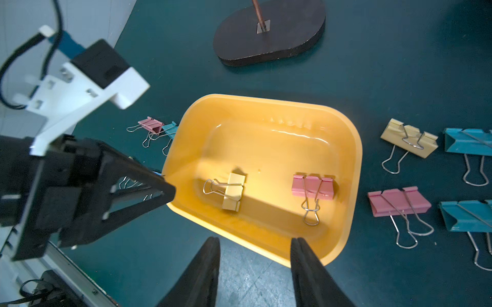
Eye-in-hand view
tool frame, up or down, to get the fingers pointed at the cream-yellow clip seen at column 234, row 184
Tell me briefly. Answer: It's down in the gripper's frame.
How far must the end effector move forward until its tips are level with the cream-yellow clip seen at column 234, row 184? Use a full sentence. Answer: Counting only the direction the gripper points, the cream-yellow clip seen at column 234, row 184 is ahead of the jaw tips by 156 mm.
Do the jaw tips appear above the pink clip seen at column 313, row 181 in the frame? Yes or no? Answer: No.
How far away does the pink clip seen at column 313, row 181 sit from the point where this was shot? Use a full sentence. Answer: From the viewpoint of this photo, the pink clip seen at column 313, row 181 is 238 mm away.
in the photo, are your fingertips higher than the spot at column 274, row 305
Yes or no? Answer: Yes.
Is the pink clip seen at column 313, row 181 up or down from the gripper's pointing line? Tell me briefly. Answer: It's down in the gripper's frame.
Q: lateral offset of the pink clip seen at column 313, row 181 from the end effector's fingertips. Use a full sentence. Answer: The side-to-side move that centers the gripper on the pink clip seen at column 313, row 181 is 87 mm to the right.
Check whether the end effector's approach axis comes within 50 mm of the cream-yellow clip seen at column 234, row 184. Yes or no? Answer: no
